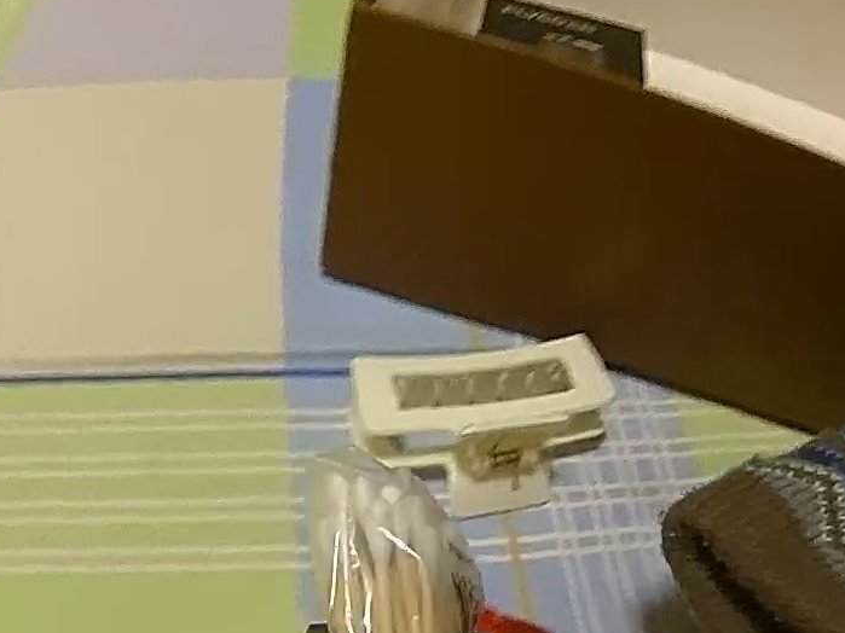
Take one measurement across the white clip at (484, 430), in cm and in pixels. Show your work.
Physical size ≈ 5.3 cm
Edge pixels: (476, 351), (493, 512)
Size in the image = √((493 - 476)² + (512 - 351)²) = 162 px
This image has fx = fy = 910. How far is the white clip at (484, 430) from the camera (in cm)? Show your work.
Depth = focal length · physical size / size in the image = 910 · 5.3 / 162 = 29.8 cm
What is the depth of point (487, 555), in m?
0.287
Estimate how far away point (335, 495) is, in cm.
15.4
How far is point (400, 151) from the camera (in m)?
0.280
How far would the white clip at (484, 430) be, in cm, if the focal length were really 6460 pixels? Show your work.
Depth = focal length · physical size / size in the image = 6460 · 5.3 / 162 = 211.3 cm
